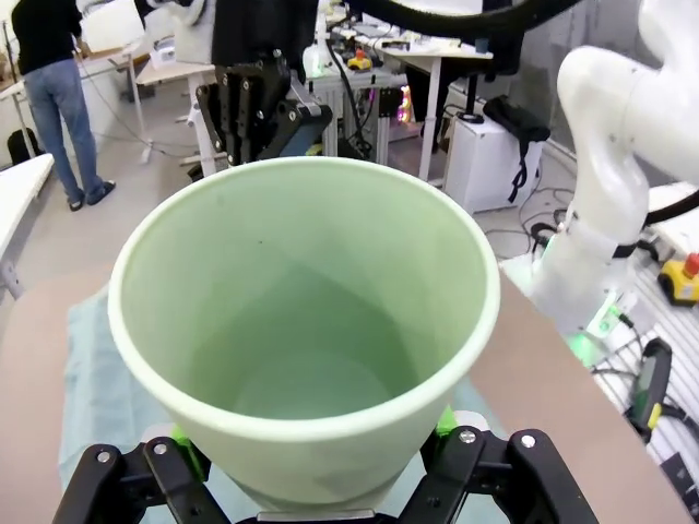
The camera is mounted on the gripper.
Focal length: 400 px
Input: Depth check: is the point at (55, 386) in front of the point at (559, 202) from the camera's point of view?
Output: yep
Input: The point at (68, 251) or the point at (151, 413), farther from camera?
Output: the point at (68, 251)
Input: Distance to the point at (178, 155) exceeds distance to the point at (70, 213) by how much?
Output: ~0.5 metres
